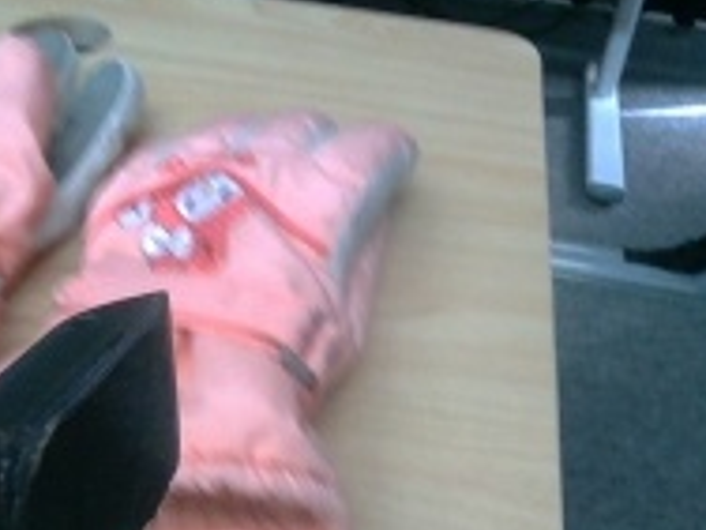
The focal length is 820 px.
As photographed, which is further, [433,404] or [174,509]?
[433,404]

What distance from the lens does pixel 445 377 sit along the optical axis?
265mm

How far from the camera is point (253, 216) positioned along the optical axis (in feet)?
0.78

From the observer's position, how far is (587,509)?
3.005ft

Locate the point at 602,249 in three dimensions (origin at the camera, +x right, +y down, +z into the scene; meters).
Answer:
(0.394, -0.023, 1.265)

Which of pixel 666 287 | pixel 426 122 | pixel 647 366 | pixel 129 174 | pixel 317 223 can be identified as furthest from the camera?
pixel 666 287

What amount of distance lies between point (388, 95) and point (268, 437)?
0.857 ft

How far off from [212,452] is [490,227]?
18.5 cm

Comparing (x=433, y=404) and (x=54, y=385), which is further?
(x=433, y=404)

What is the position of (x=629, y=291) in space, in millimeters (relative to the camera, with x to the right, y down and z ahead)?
(423, 40, 1223)

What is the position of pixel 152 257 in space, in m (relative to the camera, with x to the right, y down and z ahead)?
(-0.059, -0.002, 0.246)

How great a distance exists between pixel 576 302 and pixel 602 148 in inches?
16.00

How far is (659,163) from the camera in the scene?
149.6cm

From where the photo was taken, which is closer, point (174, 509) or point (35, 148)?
point (174, 509)

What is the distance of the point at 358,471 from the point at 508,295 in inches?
3.84

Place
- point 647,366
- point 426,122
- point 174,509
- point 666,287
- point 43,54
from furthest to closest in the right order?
point 666,287, point 647,366, point 426,122, point 43,54, point 174,509

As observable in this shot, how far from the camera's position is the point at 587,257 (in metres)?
1.25

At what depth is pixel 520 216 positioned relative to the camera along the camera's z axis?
337 mm

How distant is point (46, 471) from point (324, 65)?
37.8 cm

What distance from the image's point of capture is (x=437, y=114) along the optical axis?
15.60 inches

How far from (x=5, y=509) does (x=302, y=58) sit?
1.279 ft

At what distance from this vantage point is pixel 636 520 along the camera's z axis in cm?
90.8

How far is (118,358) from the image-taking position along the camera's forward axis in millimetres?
83
